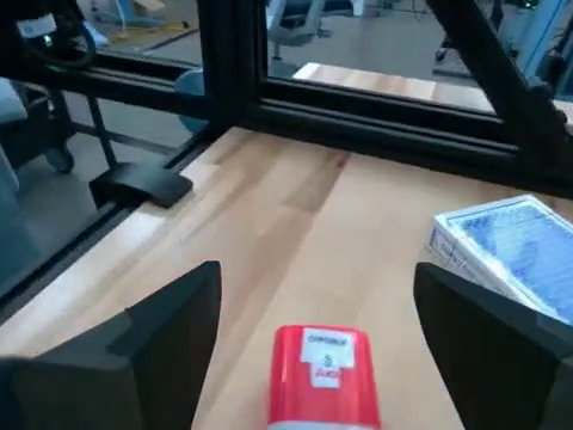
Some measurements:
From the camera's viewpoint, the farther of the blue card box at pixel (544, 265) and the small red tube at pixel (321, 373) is the blue card box.
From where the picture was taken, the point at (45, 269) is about 18 cm away.
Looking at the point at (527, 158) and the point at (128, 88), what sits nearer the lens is the point at (527, 158).
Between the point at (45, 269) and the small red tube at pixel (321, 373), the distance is 15 cm.
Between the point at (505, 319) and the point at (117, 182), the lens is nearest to the point at (505, 319).
